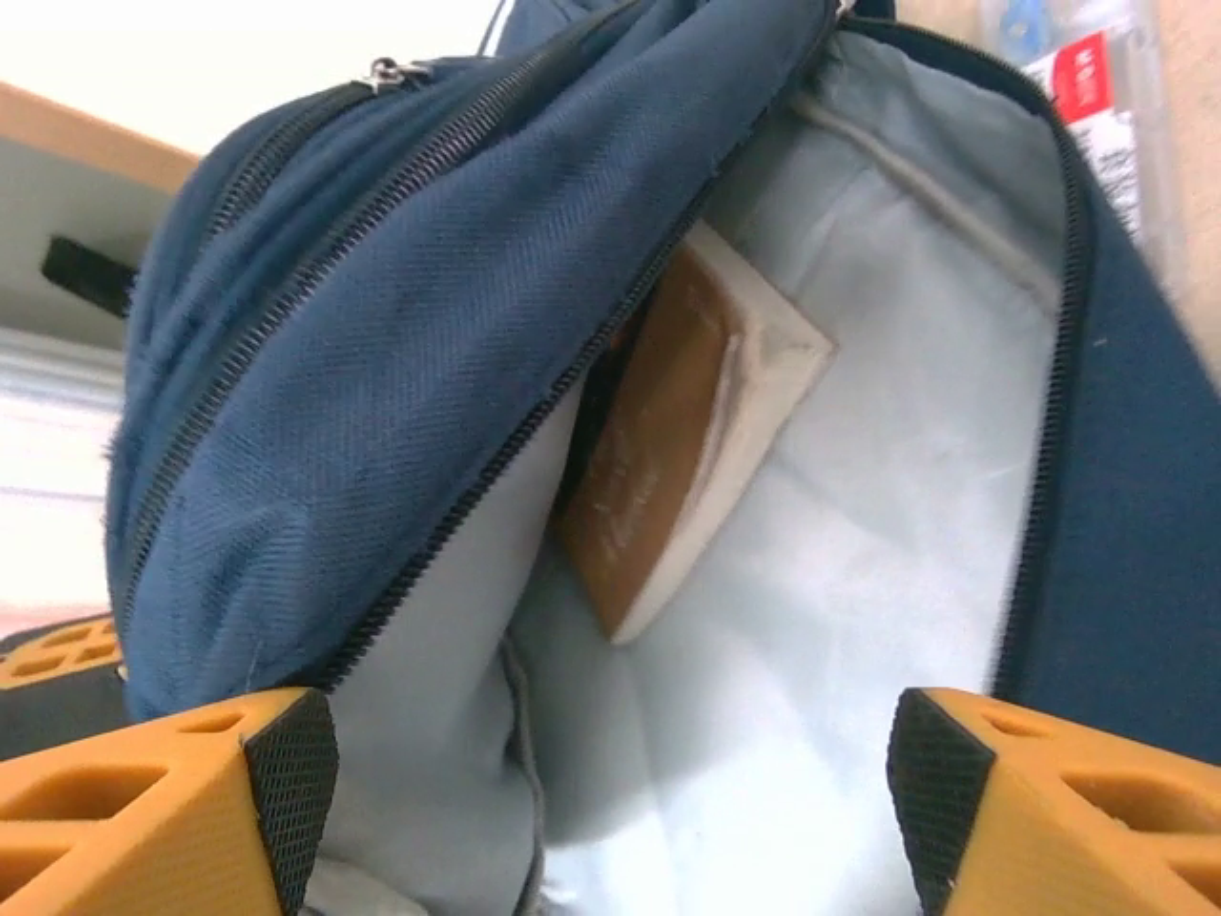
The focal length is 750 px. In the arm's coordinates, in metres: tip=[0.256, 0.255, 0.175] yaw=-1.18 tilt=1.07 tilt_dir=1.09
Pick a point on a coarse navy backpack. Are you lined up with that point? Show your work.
Coarse navy backpack: at (388, 285)
Spot straight below the gripper: (981, 698)
Offset right in the image: about -0.023 m
Offset up in the image: about 0.062 m
Image right, in the arm's axes = (cos(yaw), sin(yaw)) = (cos(-1.18), sin(-1.18)) = (0.381, -0.925)
Image up, in the arm's axes = (-sin(yaw), cos(yaw)) = (0.925, 0.381)
Move = offset right * image right + offset up * image up = -0.023 * (0.381, -0.925) + 0.062 * (0.925, 0.381) = (0.049, 0.045) m
Goal = tip + move = (0.256, 0.255) + (0.049, 0.045) = (0.305, 0.300) m
Distance to move = sqrt(0.049^2 + 0.045^2) = 0.067 m
Lined up (within 0.02 m)? 0.067 >= 0.02, so no
